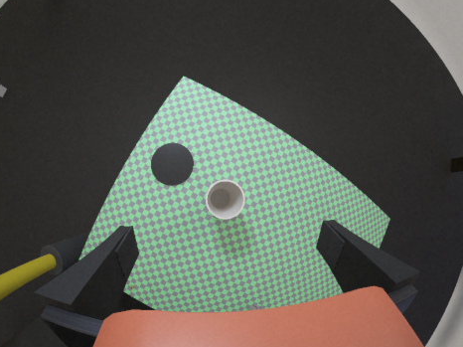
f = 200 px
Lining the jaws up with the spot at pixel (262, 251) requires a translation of 0.12 m right and 0.25 m down.
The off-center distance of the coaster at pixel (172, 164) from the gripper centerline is 0.10 m left.
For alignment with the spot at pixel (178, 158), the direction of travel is left.
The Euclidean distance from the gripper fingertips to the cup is 0.37 m.
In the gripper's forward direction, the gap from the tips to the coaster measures 0.37 m.
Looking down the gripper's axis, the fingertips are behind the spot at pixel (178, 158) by 0.38 m.
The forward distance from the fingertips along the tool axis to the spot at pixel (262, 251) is 0.31 m.
